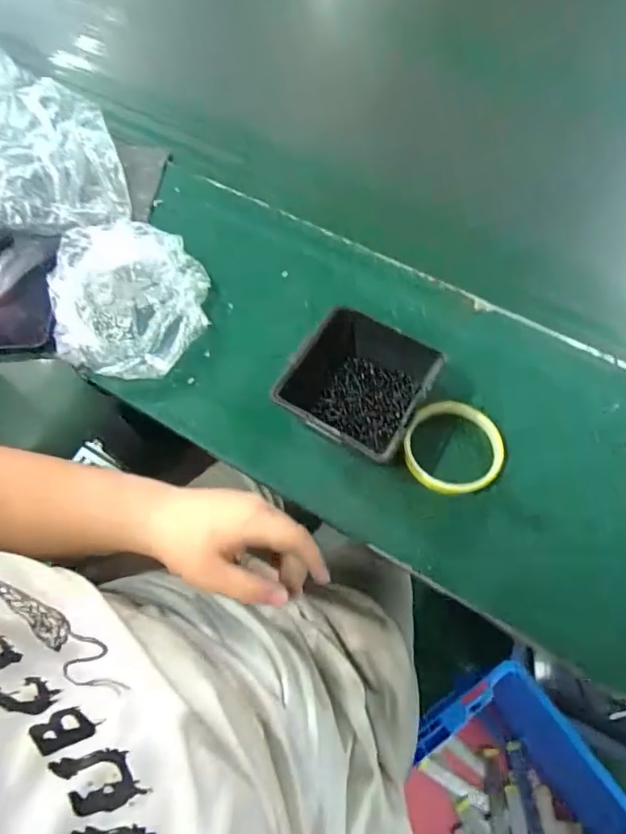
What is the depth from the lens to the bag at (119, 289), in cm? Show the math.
Edges: (49, 287), (210, 287)
Physical size across the line of sight: about 16.7 cm
Apparent size = 210 - 49 = 161 px
Focal length: about 520 px
Depth = focal length * physical size / apparent size = 520 * 16.7 / 161 = 53.9 cm
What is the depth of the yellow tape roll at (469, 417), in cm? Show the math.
Edges: (402, 447), (505, 447)
Physical size across the line of sight: about 9.6 cm
Apparent size = 505 - 402 = 103 px
Depth = focal length * physical size / apparent size = 520 * 9.6 / 103 = 48.5 cm
